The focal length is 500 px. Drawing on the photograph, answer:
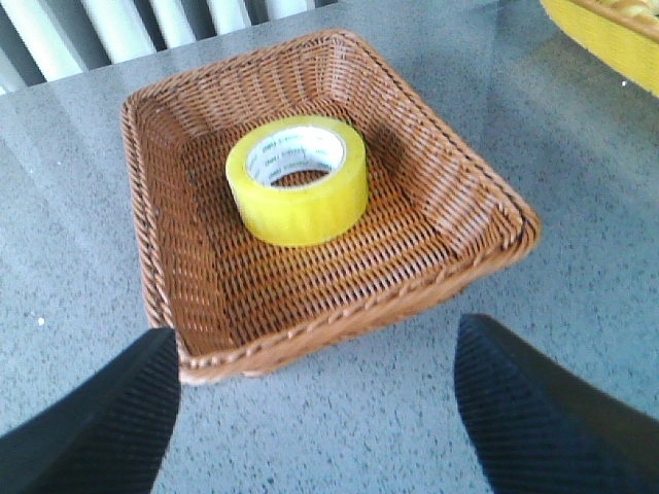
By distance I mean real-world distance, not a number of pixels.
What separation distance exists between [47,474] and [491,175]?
0.32 metres

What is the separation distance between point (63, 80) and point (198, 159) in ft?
1.02

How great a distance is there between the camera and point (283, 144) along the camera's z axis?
43.4cm

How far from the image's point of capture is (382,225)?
399 millimetres

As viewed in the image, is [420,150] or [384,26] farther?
[384,26]

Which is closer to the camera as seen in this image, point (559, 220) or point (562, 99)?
point (559, 220)

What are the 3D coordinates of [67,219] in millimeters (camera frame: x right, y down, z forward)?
(-245, -4, 475)

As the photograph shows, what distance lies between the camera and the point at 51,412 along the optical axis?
7.7 cm

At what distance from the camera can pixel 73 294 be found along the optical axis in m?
0.41

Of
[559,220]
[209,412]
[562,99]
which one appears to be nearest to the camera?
[209,412]

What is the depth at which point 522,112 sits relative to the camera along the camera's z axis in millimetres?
492

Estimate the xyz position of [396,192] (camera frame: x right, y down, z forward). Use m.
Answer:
(0.056, -0.026, 0.426)

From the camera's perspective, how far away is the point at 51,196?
503 millimetres

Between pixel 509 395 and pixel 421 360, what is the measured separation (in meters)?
0.25

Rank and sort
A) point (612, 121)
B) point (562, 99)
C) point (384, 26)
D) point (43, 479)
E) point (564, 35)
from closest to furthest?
1. point (43, 479)
2. point (612, 121)
3. point (562, 99)
4. point (564, 35)
5. point (384, 26)

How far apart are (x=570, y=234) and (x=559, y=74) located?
224 millimetres

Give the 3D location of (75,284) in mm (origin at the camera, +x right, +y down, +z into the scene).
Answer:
(-208, 50, 417)

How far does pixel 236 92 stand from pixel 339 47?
0.374 feet

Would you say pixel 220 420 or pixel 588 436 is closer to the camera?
pixel 588 436

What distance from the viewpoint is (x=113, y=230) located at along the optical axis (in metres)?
0.46

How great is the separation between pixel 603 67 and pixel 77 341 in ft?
1.80

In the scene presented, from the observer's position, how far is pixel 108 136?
0.56m

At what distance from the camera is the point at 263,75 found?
515 millimetres
